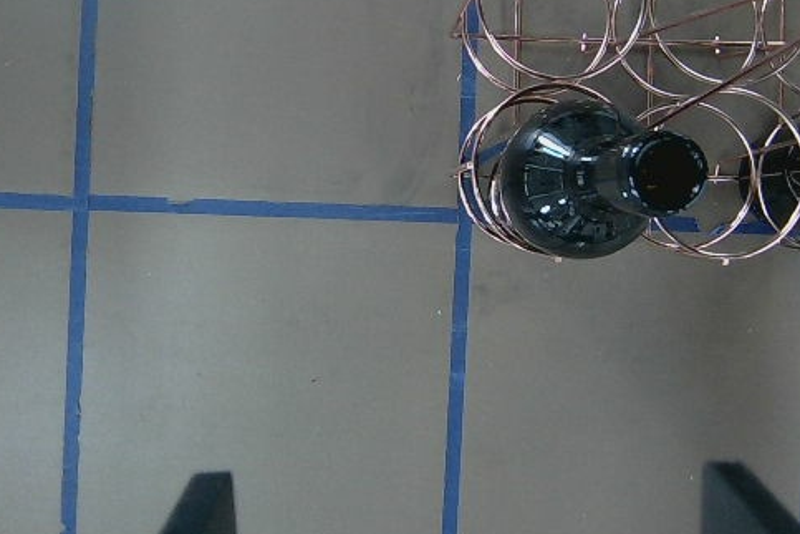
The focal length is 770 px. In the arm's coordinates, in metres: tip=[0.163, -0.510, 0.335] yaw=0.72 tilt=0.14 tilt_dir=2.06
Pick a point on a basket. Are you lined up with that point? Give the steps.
Basket: pixel (666, 50)
Where the gripper would land: (411, 311)
Gap right in the image: about 0.164 m
Gap up in the image: about 0.165 m
Image right, in the arm's axes = (cos(yaw), sin(yaw)) = (cos(0.72), sin(0.72)) = (0.752, 0.659)
Image up, in the arm's axes = (-sin(yaw), cos(yaw)) = (-0.659, 0.752)
Move = gap right * image right + gap up * image up = 0.164 * (0.752, 0.659) + 0.165 * (-0.659, 0.752) = (0.015, 0.232) m
Target = tip + move = (0.163, -0.510) + (0.015, 0.232) = (0.178, -0.278) m
Distance to move = sqrt(0.015^2 + 0.232^2) = 0.232 m
Lined up (within 0.02 m)? 0.232 >= 0.02, so no
